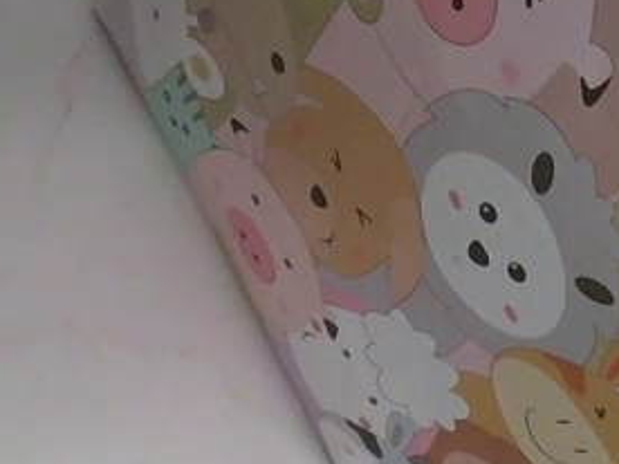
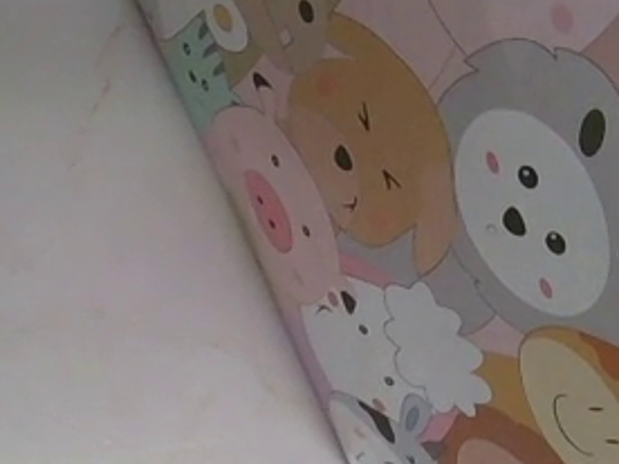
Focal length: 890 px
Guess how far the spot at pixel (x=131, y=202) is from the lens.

It's 11.9 inches away.

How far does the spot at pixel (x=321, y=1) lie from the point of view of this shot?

I'd say 9.5 inches.

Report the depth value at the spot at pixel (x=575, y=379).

8.8 inches.

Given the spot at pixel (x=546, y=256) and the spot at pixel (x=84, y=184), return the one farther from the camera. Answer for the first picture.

The spot at pixel (x=84, y=184) is the more distant one.

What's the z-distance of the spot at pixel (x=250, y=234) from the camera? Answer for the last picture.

12.5 inches, roughly.

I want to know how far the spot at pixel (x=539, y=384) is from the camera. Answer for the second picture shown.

About 9.2 inches from the camera.

